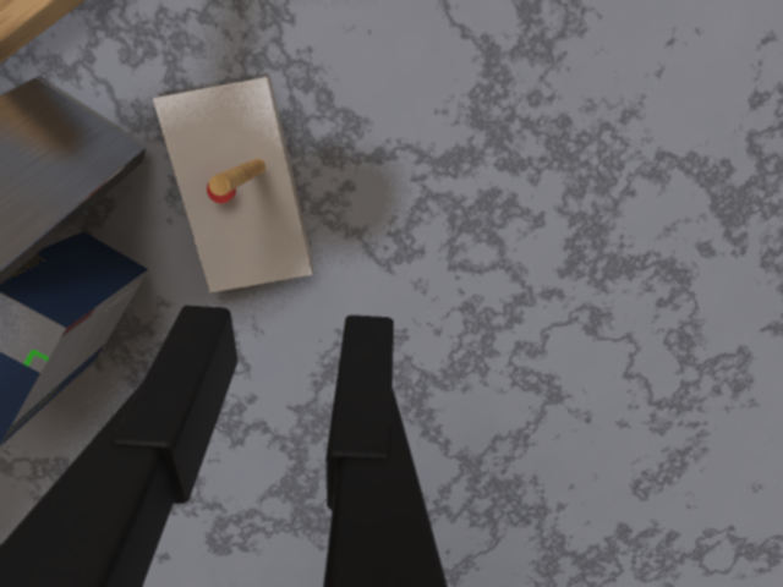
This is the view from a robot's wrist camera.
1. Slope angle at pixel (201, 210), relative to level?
0 deg.
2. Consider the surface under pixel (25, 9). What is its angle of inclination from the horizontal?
1 deg.
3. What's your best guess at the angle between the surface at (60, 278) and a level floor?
90 deg.
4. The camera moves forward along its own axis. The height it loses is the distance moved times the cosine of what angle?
18 deg.
